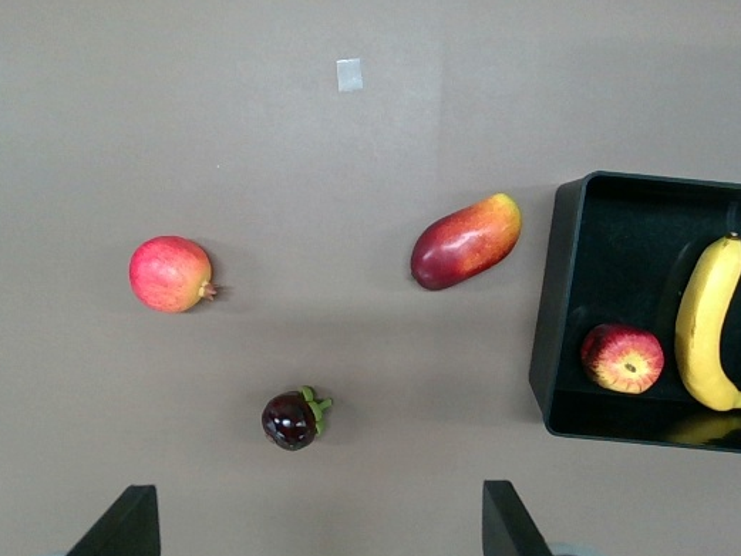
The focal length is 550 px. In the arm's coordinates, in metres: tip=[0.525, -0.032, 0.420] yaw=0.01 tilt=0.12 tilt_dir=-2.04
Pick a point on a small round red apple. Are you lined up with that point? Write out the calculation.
Small round red apple: at (620, 353)
Where the gripper would land: (370, 269)
Error right in the image ≈ 0.241 m
Error up in the image ≈ -0.075 m
Image right, in the arm's axes = (cos(yaw), sin(yaw)) = (cos(0.01), sin(0.01)) = (1.000, 0.010)
Image up, in the arm's axes = (-sin(yaw), cos(yaw)) = (-0.010, 1.000)
Move = error right × image right + error up × image up = 0.241 × (1.000, 0.010) + (-0.075) × (-0.010, 1.000) = (0.242, -0.073) m
Goal = tip + move = (0.525, -0.032) + (0.242, -0.073) = (0.767, -0.105) m
Length of the move = √(0.242² + (-0.073)²) = 0.253 m
Lined up (within 0.02 m)? 0.253 ≥ 0.02, so no
